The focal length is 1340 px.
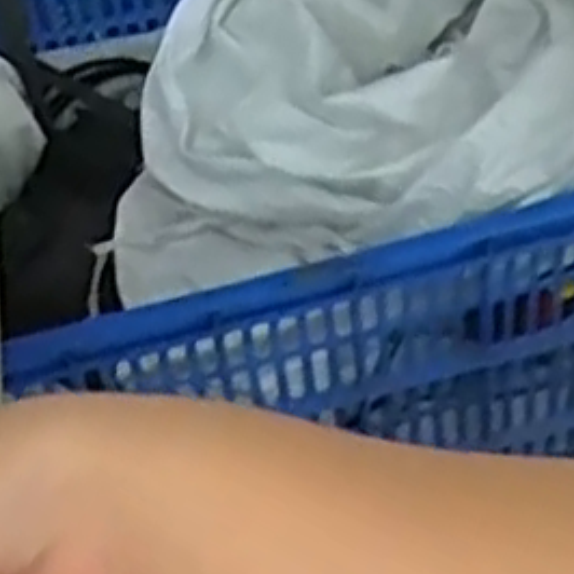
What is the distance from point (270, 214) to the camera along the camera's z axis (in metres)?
0.802

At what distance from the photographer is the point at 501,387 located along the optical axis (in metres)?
0.821

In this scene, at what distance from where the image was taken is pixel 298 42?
774 millimetres

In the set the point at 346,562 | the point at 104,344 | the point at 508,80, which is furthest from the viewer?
the point at 508,80

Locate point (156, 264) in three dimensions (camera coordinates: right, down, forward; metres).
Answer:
(-0.079, -0.014, 0.821)

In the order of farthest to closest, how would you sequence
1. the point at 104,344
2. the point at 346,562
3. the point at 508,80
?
1. the point at 508,80
2. the point at 104,344
3. the point at 346,562

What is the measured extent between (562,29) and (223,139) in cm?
20.9

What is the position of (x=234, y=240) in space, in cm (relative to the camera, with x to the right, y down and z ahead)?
(-3.2, -2.9, 82.7)

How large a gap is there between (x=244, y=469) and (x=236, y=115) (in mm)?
455

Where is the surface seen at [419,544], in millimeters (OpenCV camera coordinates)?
(34, 65, 345)

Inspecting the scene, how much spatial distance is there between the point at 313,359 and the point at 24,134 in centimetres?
24.8

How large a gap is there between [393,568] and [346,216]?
0.453 meters

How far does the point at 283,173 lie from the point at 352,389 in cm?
13.4

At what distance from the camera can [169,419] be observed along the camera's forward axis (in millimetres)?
371

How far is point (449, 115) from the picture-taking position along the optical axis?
30.58 inches

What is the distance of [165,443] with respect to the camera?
366 millimetres

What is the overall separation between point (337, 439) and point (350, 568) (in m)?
0.038

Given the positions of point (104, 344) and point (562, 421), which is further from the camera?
point (562, 421)

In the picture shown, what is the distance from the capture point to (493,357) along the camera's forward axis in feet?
2.674

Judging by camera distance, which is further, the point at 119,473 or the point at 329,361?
the point at 329,361

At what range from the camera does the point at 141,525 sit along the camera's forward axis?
1.188 ft

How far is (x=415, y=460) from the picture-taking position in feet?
1.197

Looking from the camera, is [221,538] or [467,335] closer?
[221,538]
